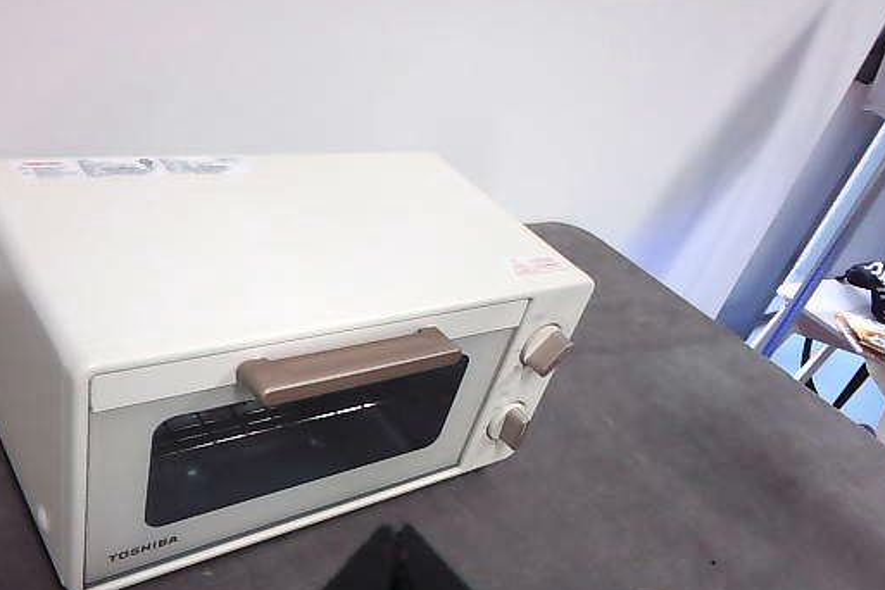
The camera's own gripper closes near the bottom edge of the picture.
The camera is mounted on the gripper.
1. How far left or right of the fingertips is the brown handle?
left 5.0 cm
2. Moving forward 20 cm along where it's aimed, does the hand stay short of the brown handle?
yes
